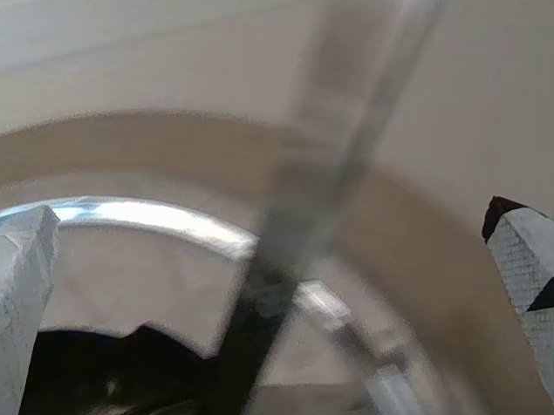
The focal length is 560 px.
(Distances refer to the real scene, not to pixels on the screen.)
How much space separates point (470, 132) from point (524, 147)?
0.051ft

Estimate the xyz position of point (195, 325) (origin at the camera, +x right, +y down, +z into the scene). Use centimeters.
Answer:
(-2.3, 3.4, 15.7)

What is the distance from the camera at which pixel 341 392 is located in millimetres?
144

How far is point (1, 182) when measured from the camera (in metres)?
0.184

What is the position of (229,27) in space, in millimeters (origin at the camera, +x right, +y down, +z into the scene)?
(-19, -67, 213)

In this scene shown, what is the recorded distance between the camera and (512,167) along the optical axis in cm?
17.0

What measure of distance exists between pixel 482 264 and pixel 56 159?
0.137m

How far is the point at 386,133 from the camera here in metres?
0.182

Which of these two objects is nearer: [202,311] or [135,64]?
[202,311]

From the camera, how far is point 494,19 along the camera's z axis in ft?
0.649

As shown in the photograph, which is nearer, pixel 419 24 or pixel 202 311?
pixel 202 311

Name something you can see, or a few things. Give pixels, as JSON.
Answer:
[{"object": "strip", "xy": [309, 217]}]

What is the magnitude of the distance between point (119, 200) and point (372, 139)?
82 millimetres

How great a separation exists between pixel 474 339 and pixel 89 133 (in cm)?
13.7

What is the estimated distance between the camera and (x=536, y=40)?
191 mm

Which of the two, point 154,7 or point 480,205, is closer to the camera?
point 480,205

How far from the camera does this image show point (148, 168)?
18.0 cm

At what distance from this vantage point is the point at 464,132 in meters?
0.178
